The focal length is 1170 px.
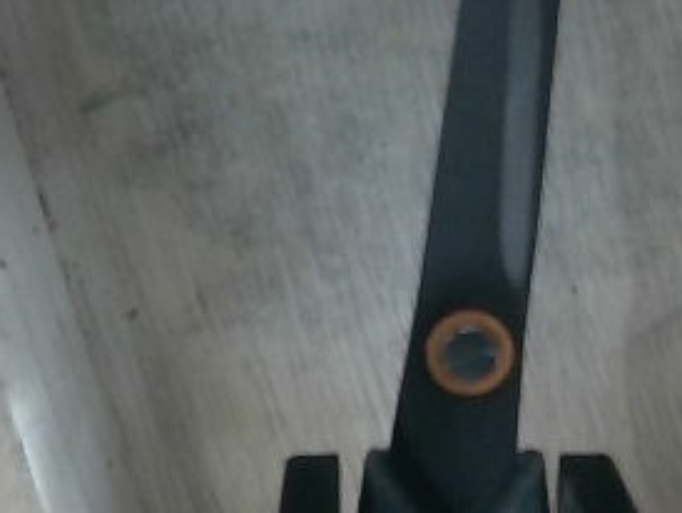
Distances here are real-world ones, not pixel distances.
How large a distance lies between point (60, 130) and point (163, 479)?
7.2 cm

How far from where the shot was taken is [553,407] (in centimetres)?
22.3

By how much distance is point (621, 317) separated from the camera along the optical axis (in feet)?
0.713

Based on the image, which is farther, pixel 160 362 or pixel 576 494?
pixel 160 362

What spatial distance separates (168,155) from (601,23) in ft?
0.274

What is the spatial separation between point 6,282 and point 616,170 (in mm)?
111

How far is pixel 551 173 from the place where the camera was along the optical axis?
0.696 ft

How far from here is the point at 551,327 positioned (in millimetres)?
219

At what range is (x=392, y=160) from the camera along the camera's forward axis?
215mm

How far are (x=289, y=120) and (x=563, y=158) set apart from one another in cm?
5.1

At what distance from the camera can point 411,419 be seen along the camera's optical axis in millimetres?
142

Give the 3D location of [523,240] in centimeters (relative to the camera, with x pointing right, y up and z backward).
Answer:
(2.2, 0.2, -13.7)

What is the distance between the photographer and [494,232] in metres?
0.136

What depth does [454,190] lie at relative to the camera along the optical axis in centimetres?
13.6

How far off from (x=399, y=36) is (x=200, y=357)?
0.074m

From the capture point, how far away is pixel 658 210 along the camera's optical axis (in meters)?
0.212

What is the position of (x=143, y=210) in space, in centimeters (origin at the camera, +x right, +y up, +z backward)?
(-3.8, 0.9, -22.4)

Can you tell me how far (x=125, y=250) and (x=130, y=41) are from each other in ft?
0.132

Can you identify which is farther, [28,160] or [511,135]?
[28,160]

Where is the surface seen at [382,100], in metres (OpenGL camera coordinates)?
(0.008, 0.029, -0.213)
